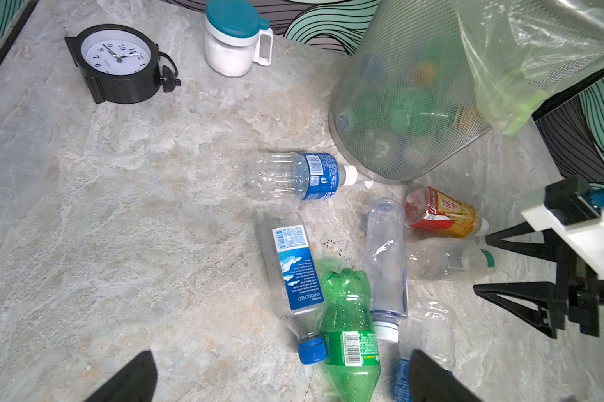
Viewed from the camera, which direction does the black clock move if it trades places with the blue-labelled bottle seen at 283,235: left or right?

Right

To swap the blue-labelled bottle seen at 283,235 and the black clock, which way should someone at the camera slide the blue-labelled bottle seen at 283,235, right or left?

Left

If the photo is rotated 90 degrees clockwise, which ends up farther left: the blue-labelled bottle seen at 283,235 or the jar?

The blue-labelled bottle

